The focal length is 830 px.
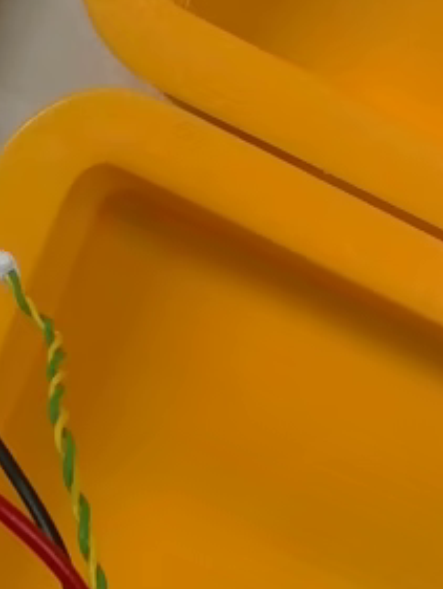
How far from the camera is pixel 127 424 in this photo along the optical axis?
24.7 cm

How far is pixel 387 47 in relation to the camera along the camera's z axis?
0.24 meters

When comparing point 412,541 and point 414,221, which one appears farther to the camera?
point 412,541

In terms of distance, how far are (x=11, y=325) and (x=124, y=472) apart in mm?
88

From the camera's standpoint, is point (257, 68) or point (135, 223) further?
point (135, 223)

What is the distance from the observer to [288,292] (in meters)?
0.24

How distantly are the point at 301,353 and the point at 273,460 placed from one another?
3.4 cm

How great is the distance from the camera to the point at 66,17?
233mm

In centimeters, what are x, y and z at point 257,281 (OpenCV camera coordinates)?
(1.0, -0.3, 24.4)

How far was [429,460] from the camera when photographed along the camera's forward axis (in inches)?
10.02

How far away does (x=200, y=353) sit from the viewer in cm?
24.6

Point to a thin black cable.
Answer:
[3,455]

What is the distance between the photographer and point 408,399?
25.2 centimetres

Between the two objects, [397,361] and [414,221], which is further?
[397,361]

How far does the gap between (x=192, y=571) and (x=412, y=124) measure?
5.74 inches

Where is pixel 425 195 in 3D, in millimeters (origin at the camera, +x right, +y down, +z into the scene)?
(41, -19, 179)

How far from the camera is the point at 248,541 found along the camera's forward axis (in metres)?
0.25

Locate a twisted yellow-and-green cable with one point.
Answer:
(66, 451)

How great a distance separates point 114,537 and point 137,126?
0.14 m
